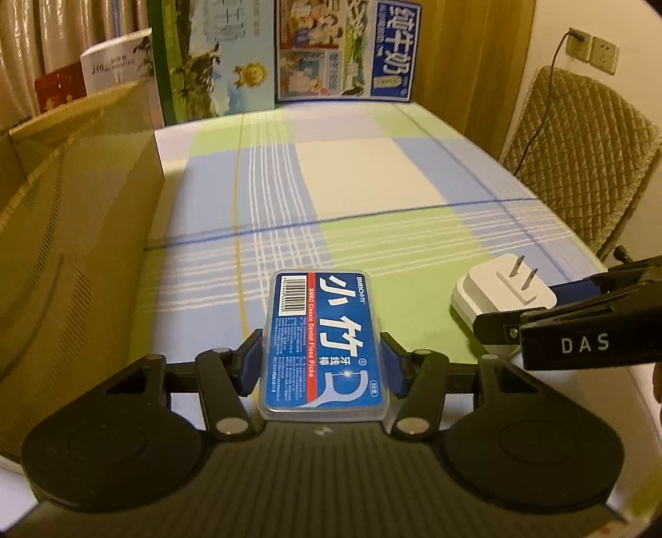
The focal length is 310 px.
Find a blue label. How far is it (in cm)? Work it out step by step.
Position in the image: (322, 354)
Opposite edges: (270, 341), (373, 339)
Span in the image = sqrt((373 - 270)^2 + (341 - 339)^2) = 103 px
Actual span: about 4.3 cm
Depth = focal length * actual span / span in the image = 310 * 4.3 / 103 = 12.9 cm
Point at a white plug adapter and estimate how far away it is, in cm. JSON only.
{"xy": [502, 284], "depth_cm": 17.6}
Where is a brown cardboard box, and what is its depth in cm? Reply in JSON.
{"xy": [86, 172], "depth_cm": 14.0}
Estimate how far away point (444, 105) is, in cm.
71.3
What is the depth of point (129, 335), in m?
0.19
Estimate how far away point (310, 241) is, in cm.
26.6
